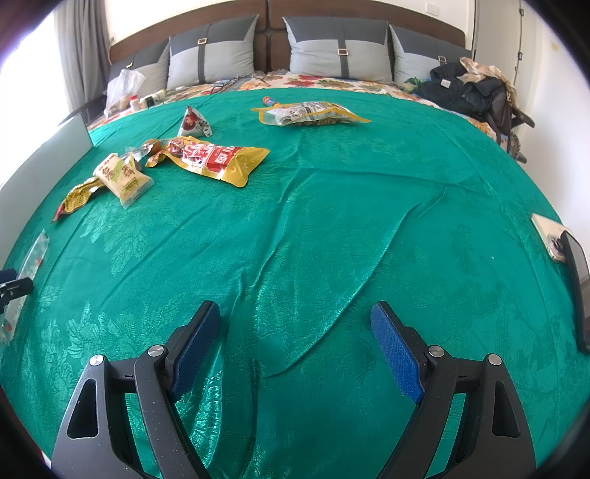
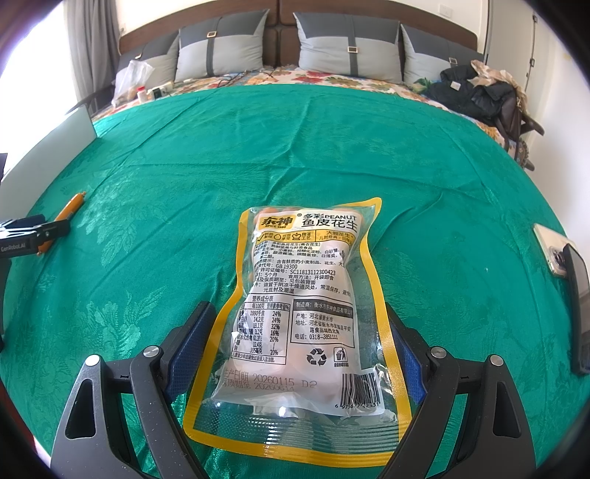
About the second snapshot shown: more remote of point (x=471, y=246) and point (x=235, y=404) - point (x=471, y=246)
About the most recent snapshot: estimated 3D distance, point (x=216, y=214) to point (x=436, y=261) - 16.5 cm
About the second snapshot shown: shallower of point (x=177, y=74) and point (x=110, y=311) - point (x=110, y=311)
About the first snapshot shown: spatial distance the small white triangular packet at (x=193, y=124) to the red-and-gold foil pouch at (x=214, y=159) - 12.4 cm
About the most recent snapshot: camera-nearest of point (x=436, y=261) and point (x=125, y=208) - point (x=436, y=261)
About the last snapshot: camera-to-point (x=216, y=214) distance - 16.5 cm
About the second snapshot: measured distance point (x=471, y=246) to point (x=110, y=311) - 27.6 cm
